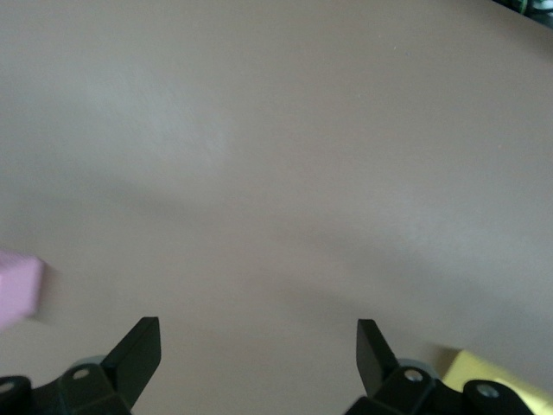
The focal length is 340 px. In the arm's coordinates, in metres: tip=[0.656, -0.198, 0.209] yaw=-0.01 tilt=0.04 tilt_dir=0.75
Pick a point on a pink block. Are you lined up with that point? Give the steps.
Pink block: pixel (20, 270)
Going straight down, the gripper lands at: (264, 255)
Error right in the picture ≈ -0.257 m
Error up in the picture ≈ -0.007 m
Picture right, in the arm's axes = (cos(yaw), sin(yaw)) = (cos(-0.01), sin(-0.01)) = (1.000, -0.010)
Picture up, in the arm's axes = (-sin(yaw), cos(yaw)) = (0.010, 1.000)
Move = error right · picture right + error up · picture up = -0.257 · (1.000, -0.010) + (-0.007) · (0.010, 1.000) = (-0.257, -0.004) m
Target = tip + move = (0.656, -0.198) + (-0.257, -0.004) = (0.399, -0.202) m
Length of the move = √((-0.257)² + (-0.004)²) = 0.257 m
Lined up (within 0.02 m)? 0.257 ≥ 0.02, so no
